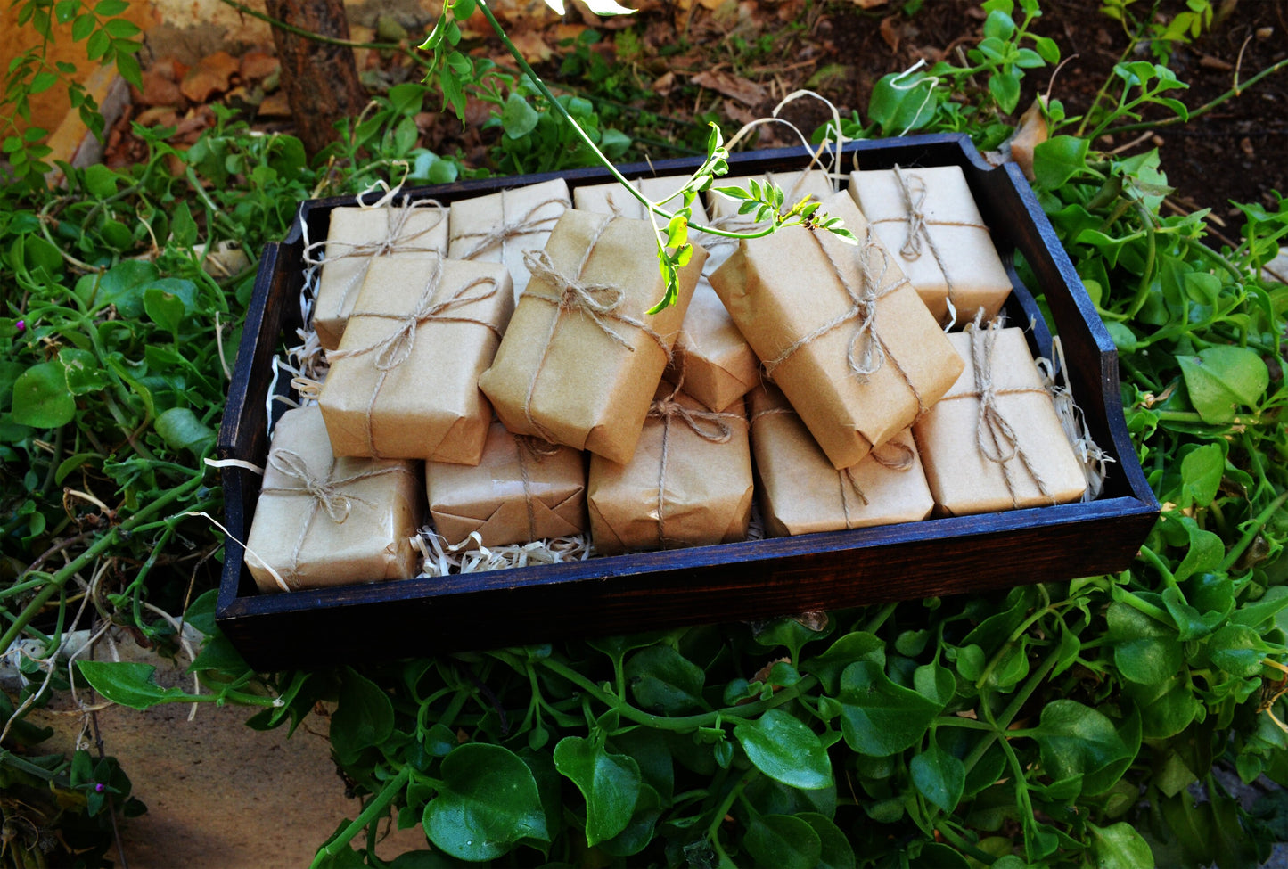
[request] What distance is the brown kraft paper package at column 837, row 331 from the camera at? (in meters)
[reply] roughly 0.580m
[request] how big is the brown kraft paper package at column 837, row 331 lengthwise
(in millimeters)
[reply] roughly 107mm
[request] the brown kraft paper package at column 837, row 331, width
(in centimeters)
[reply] roughly 7.5cm
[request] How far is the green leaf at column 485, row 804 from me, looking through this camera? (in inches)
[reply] roughly 22.1in
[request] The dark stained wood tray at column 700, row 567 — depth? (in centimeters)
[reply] roughly 56.6cm
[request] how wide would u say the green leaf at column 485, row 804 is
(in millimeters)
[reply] roughly 52mm
